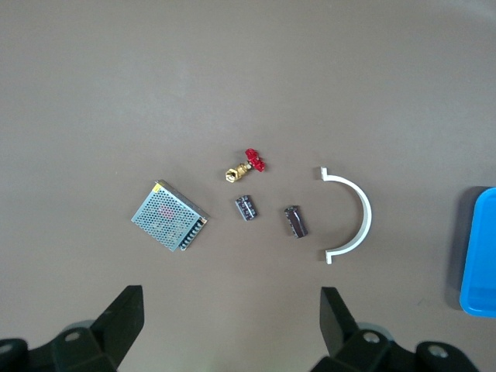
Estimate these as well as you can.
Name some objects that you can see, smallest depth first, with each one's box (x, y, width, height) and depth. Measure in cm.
brass valve with red handle: [226, 149, 39, 34], 57.2 cm
white curved plastic handle: [321, 167, 51, 97], 60.0 cm
black cylindrical capacitor: [284, 205, 24, 33], 60.4 cm
silver metal power supply: [132, 180, 77, 71], 60.9 cm
blue plastic tray: [460, 188, 36, 130], 62.4 cm

